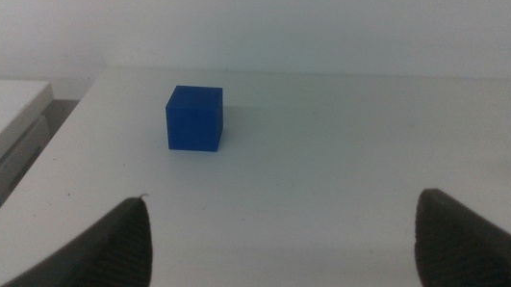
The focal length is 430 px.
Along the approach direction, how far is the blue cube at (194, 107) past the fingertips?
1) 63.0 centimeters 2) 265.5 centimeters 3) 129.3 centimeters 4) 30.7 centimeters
4
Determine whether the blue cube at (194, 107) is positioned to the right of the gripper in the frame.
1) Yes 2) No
2
